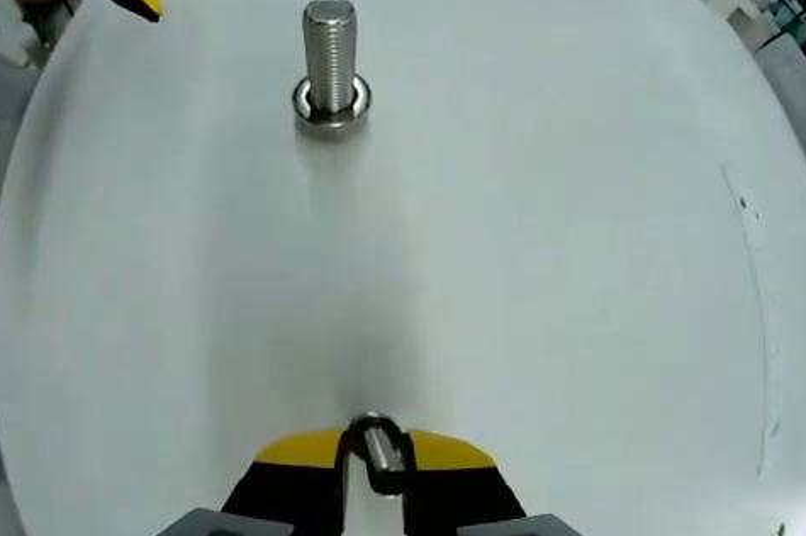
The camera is 144 mm above the table.
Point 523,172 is 0 mm above the table.
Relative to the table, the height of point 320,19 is 65 mm.
